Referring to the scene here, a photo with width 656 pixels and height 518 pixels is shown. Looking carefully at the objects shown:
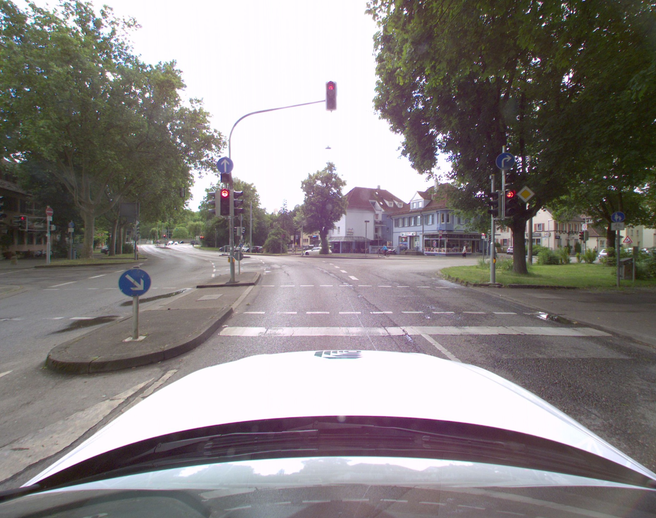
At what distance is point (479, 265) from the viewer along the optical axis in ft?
64.9

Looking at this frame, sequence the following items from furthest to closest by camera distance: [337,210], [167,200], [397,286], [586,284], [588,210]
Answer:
[337,210] → [167,200] → [588,210] → [586,284] → [397,286]

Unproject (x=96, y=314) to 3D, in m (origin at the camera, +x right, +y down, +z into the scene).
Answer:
(-5.22, 1.23, 6.68)

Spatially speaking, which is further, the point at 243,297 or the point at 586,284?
the point at 586,284

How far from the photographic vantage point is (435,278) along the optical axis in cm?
1343

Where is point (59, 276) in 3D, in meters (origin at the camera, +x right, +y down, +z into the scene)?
(-13.87, 0.88, 15.22)

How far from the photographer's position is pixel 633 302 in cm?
777

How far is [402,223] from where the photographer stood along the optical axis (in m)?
51.4

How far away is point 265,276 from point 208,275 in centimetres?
335

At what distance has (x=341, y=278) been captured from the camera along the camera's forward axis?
12.4m

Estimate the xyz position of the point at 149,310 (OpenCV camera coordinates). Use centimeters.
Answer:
(-386, 108, 638)

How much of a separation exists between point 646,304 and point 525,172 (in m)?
9.03

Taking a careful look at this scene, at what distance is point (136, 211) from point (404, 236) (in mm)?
40028

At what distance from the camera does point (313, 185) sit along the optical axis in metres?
35.7

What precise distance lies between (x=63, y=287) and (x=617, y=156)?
19503 millimetres

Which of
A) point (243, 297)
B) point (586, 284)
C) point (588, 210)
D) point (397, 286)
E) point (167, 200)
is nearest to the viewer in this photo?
point (243, 297)

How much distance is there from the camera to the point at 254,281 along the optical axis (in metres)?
10.6

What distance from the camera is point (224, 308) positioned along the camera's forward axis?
20.6 feet

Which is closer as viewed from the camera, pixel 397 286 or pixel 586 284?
pixel 397 286

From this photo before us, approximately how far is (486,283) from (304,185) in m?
28.6

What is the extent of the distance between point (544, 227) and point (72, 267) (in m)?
63.9

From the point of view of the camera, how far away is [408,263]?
990 inches

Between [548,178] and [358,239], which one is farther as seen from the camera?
[358,239]
